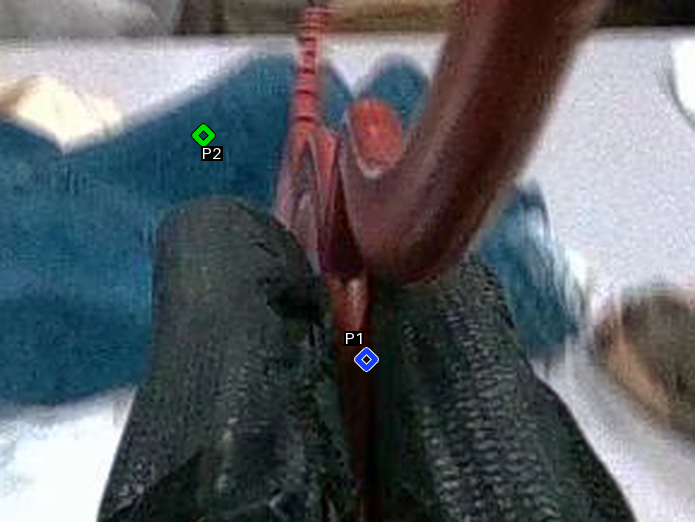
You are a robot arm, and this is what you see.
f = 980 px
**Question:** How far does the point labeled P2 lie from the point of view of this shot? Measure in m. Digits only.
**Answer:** 0.385

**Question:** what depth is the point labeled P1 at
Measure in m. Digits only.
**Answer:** 0.076

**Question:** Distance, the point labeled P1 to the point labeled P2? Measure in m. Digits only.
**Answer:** 0.320

